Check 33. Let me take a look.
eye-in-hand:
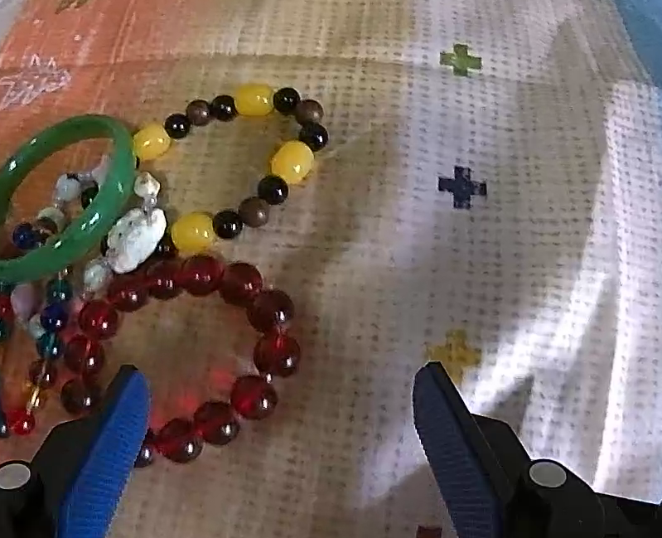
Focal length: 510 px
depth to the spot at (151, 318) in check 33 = 0.15m
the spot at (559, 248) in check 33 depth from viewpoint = 0.15m
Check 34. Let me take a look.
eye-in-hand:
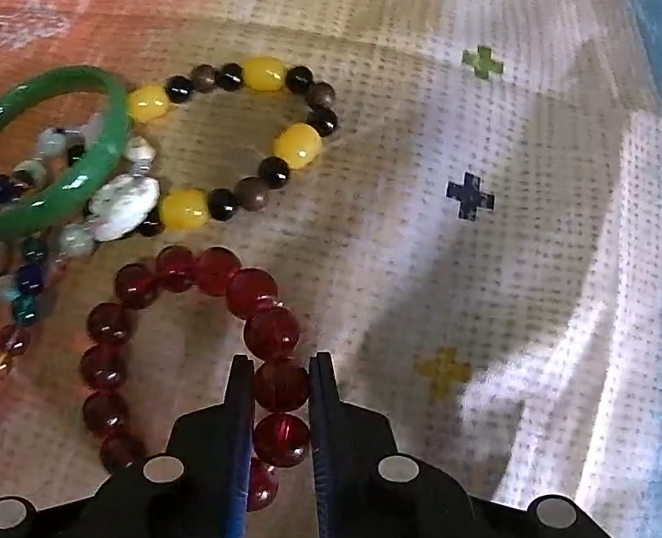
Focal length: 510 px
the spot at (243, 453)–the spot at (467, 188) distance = 0.11m
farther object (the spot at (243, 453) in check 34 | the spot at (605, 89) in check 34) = the spot at (605, 89) in check 34
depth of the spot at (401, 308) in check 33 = 0.15m
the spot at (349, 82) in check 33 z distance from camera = 0.18m
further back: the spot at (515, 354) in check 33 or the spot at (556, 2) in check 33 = the spot at (556, 2) in check 33
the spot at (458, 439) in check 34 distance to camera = 0.13m
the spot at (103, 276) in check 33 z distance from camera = 0.15m
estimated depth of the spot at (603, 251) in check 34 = 0.15m
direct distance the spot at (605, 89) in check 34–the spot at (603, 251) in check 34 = 0.07m
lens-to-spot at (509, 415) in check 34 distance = 0.13m
